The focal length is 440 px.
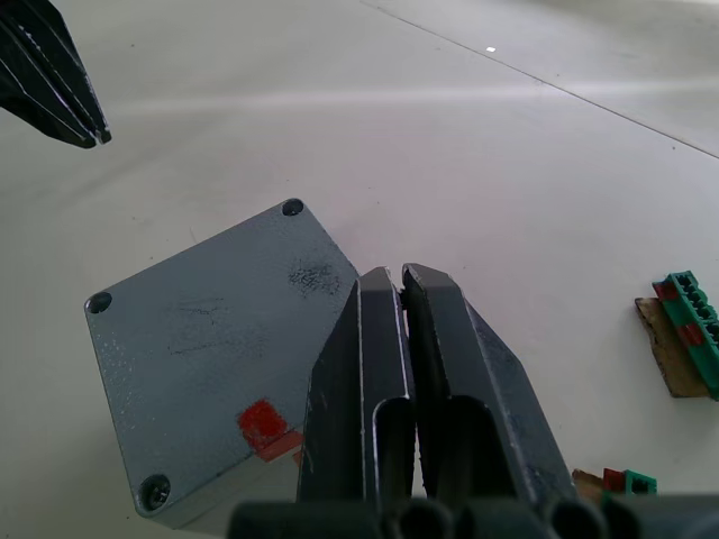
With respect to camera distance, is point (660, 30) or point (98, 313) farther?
point (660, 30)

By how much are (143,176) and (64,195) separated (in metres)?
0.045

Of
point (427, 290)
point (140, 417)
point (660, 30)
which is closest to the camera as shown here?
point (427, 290)

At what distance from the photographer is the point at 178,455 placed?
0.097 m

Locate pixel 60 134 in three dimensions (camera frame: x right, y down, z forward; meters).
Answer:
(-0.092, -0.040, 0.134)

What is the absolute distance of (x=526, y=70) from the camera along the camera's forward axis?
27.8 centimetres

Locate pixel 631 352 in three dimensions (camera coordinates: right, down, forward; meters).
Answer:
(0.099, 0.032, 0.159)

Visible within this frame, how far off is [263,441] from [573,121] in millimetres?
236

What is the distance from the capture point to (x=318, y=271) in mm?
125

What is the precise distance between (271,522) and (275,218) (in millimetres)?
103

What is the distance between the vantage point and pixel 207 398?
0.342ft

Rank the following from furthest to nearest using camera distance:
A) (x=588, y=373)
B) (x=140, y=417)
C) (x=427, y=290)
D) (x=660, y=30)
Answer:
(x=660, y=30) > (x=588, y=373) > (x=140, y=417) > (x=427, y=290)

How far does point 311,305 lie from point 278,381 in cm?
2.2

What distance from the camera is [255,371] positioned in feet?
0.352

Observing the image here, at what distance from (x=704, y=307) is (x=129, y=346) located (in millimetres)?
187

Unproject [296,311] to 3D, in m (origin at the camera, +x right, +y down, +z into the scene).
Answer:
(-0.017, 0.012, 0.117)

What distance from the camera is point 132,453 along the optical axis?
0.098m

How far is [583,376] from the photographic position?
155 mm

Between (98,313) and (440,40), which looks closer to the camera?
(98,313)

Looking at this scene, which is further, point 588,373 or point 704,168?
point 704,168

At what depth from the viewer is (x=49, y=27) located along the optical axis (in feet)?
0.444

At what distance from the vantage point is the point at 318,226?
0.137 m

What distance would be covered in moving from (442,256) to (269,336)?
10.2cm
